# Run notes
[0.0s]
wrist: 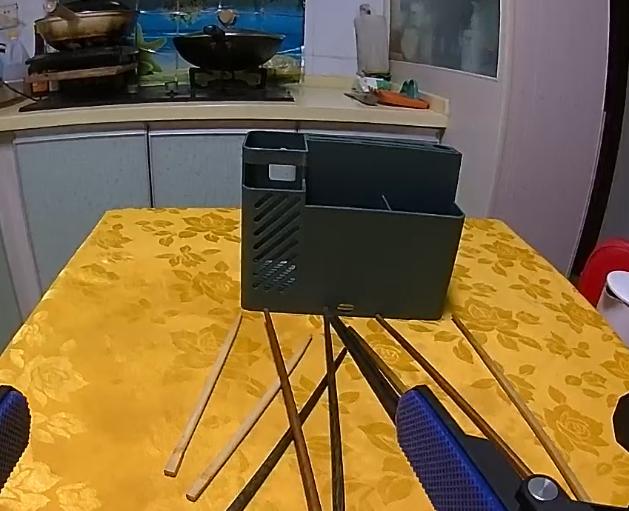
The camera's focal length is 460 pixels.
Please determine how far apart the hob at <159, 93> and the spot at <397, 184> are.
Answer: 36.9 inches
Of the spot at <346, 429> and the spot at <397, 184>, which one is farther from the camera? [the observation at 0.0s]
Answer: The spot at <397, 184>
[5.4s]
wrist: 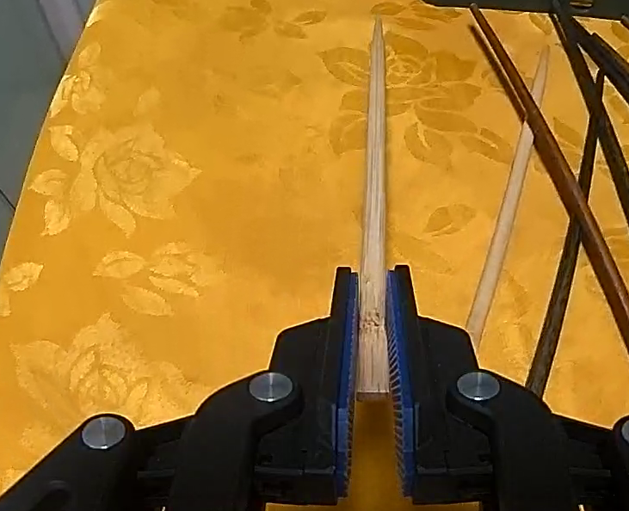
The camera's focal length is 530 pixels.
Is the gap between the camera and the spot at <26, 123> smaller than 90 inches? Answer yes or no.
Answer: Yes
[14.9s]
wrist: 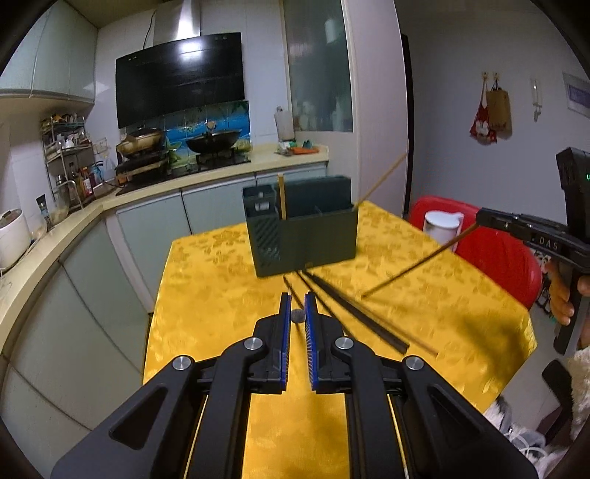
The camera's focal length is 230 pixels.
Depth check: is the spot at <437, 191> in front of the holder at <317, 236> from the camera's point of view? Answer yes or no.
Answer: No
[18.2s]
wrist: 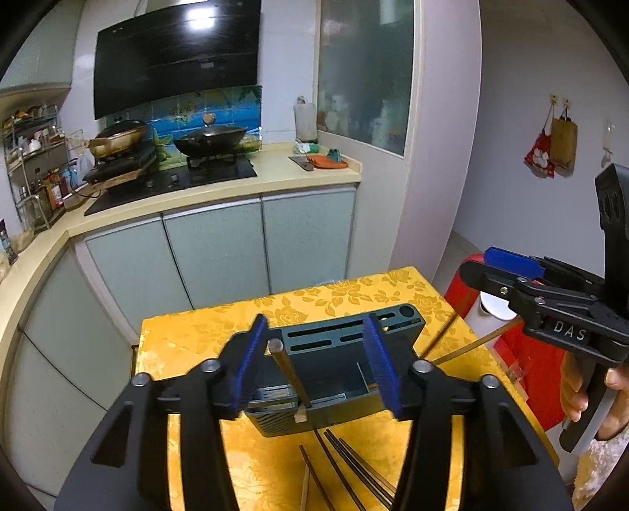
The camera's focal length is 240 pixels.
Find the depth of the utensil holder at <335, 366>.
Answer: 9.8 inches
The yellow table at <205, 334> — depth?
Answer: 16.1 inches
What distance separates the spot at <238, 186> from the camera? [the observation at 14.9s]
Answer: 40.7 inches
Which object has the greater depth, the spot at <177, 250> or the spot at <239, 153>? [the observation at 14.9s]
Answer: The spot at <239, 153>
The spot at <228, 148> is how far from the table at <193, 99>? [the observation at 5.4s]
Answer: 1.5 inches
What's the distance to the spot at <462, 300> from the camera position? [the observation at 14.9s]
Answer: 12.7 inches
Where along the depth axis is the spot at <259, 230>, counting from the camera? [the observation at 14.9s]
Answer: 15.2 inches
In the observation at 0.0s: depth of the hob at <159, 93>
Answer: 45.0 inches
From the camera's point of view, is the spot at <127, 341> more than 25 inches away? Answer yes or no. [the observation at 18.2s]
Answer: Yes
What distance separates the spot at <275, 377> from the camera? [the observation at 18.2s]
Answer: 11.6 inches
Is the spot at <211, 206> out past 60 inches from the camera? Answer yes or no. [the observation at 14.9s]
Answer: No
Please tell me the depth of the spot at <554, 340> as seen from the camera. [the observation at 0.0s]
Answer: 17.5 inches
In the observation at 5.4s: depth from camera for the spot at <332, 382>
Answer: 3.3 inches
